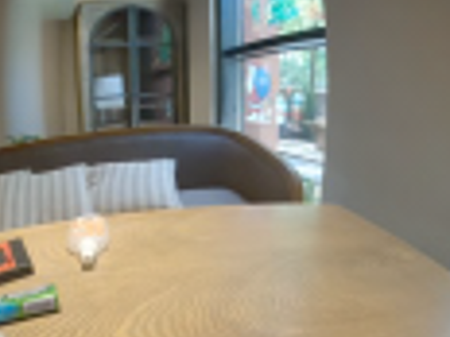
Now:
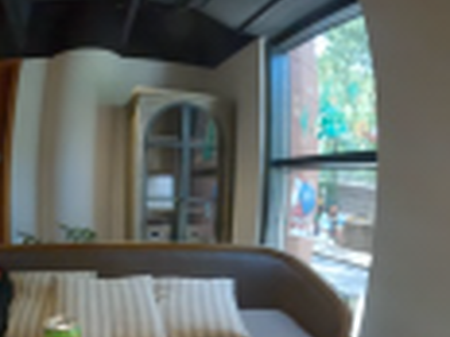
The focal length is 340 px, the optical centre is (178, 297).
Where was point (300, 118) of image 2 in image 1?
[251, 8]
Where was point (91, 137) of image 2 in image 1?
[37, 51]
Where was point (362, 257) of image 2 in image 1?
[319, 135]
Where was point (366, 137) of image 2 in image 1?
[318, 16]
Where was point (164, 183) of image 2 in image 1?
[113, 83]
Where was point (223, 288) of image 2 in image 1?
[160, 169]
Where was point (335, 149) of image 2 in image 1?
[286, 31]
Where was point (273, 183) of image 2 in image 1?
[227, 72]
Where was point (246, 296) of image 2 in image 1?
[186, 175]
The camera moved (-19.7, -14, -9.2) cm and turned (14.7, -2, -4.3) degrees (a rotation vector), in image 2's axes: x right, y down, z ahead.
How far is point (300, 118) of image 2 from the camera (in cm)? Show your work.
In image 1: (251, 8)
Lens distortion: too large to triangulate
Estimated depth ≈ 207.8 cm
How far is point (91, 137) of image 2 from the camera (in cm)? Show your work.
In image 1: (37, 51)
Lens distortion: too large to triangulate
Estimated depth ≈ 265.2 cm
